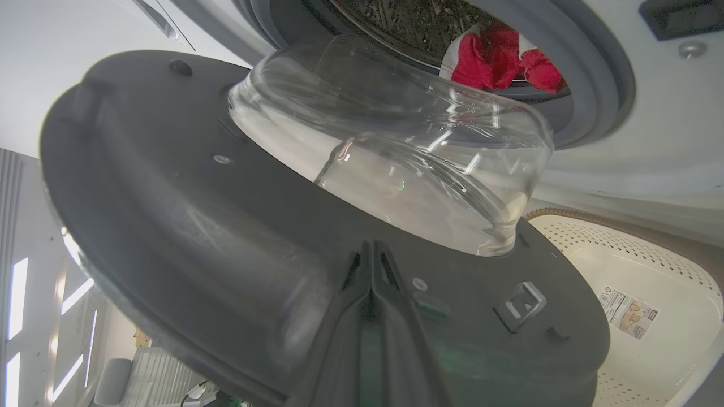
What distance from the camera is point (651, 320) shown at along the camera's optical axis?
0.400 m

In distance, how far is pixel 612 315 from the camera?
1.366 feet

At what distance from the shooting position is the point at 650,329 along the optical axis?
0.398 m

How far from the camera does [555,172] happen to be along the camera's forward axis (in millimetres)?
356

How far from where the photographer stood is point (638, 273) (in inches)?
15.19

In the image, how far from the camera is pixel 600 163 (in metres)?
0.280

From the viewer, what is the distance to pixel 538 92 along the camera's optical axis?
289mm

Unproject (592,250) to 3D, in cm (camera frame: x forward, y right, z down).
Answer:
(40.0, 34.2, 3.5)

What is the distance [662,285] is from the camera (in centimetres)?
39.1

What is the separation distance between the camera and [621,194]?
307mm
